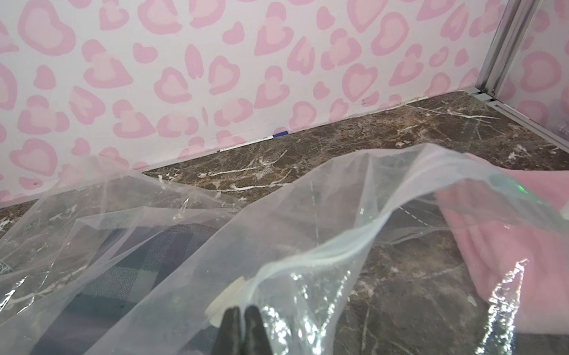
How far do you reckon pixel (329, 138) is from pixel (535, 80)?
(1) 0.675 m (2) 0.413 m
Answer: 2
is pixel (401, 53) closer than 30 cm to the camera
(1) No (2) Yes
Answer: 1
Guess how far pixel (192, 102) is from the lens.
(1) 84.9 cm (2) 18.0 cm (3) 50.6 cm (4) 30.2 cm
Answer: 3
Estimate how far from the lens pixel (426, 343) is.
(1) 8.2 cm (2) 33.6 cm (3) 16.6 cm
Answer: 2
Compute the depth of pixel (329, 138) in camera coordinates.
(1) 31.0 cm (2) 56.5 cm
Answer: 2
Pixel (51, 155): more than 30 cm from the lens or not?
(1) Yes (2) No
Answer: 1
